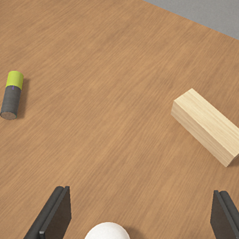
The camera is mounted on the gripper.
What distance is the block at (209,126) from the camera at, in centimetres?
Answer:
about 27.6 centimetres
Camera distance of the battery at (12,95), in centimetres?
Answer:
about 32.4 centimetres
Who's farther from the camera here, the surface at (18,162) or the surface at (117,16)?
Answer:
the surface at (117,16)
